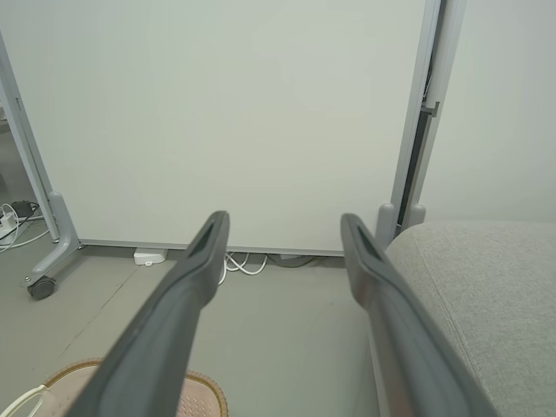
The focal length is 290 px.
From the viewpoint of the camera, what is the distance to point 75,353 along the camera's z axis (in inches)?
24.88

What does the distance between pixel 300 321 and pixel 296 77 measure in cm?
57.8

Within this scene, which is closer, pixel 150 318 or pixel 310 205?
pixel 150 318

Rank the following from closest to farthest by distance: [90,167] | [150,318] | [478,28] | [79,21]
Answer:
[150,318] → [478,28] → [79,21] → [90,167]

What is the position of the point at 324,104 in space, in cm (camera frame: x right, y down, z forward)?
(10.6, -23.9, 64.2)

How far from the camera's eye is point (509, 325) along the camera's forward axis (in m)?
0.260

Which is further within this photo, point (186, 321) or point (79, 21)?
point (79, 21)

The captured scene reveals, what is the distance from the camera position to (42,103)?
707 mm

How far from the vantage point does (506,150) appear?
63.9 centimetres

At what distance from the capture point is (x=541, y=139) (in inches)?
24.20

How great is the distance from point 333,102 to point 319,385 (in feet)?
1.989

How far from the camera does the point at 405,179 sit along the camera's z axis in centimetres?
70.6

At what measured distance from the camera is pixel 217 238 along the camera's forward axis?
3.58 inches

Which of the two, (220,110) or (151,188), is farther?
(151,188)

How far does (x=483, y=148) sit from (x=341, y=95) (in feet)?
1.189

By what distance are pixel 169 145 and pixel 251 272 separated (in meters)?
0.428

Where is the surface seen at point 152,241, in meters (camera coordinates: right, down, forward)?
(-0.388, 0.102, 0.878)

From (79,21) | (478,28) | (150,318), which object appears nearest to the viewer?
(150,318)

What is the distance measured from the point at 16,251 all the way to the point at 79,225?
33.4 centimetres

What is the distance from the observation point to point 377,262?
7.8 centimetres

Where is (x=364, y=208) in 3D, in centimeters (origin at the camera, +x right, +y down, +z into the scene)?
(23.2, -0.1, 75.3)

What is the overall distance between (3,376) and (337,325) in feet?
2.426

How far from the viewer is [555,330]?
242 millimetres
